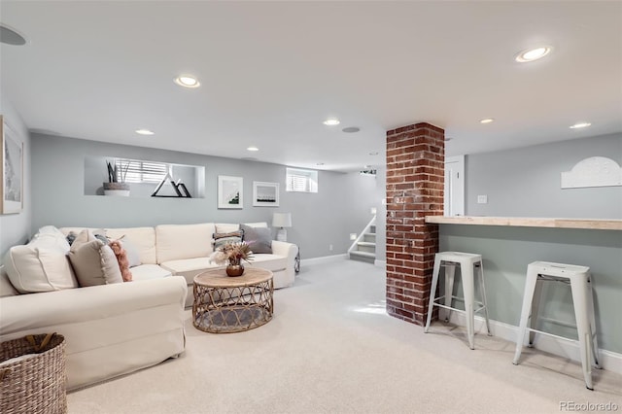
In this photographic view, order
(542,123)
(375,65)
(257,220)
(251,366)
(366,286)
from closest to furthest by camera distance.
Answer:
(375,65) < (251,366) < (542,123) < (366,286) < (257,220)

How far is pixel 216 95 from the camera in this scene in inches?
91.0

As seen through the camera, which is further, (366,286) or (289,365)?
(366,286)

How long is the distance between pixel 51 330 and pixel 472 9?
9.73 ft

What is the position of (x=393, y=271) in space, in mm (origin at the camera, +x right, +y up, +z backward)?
(938, -738, -3252)

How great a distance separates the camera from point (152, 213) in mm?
4316

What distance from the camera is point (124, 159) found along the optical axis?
4203 mm

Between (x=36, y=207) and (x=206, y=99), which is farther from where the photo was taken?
(x=36, y=207)

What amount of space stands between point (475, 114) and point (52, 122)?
173 inches

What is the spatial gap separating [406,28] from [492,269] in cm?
233

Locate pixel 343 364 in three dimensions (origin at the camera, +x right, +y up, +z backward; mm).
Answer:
(250, -1213, -2188)

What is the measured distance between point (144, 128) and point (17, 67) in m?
1.42

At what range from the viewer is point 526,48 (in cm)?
163

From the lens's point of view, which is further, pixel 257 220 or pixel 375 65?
pixel 257 220

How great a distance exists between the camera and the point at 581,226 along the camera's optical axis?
2029 mm

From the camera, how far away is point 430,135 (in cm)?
307

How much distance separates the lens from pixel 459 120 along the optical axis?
299 cm

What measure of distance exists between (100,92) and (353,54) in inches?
79.1

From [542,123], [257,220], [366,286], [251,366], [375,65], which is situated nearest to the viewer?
[375,65]

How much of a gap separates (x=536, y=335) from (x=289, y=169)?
481 centimetres

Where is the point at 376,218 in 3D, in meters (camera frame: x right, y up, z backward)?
(1.39, -0.24, -6.05)

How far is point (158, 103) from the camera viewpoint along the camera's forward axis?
2.48m

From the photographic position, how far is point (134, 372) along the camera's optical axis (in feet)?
6.81
